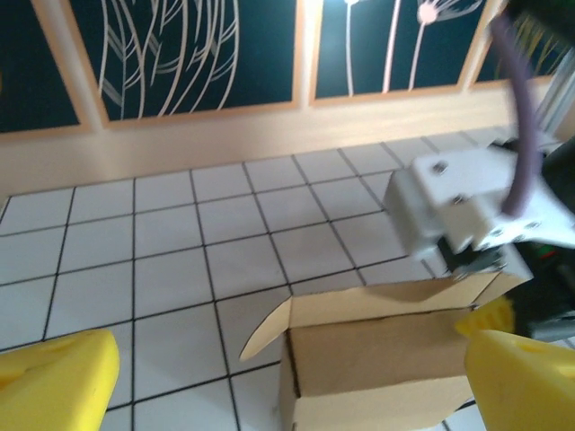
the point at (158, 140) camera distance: 609 mm
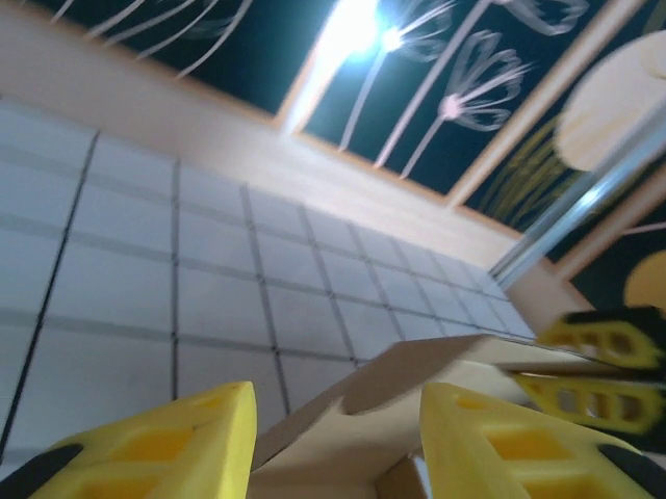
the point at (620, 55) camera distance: 642 mm
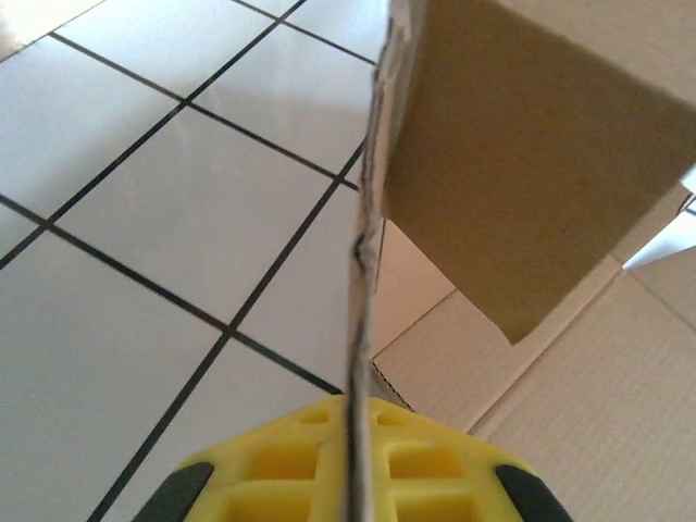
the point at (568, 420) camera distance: 185 mm
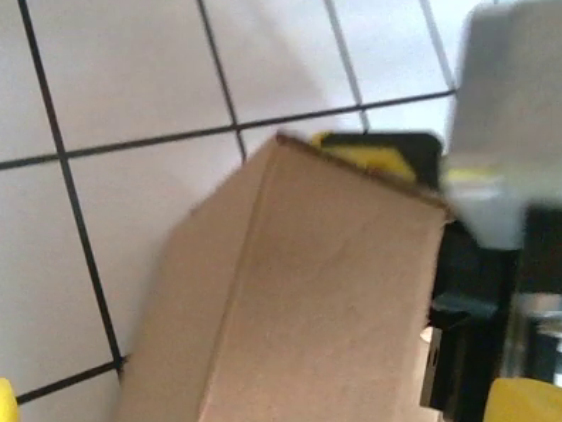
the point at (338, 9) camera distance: 382 mm
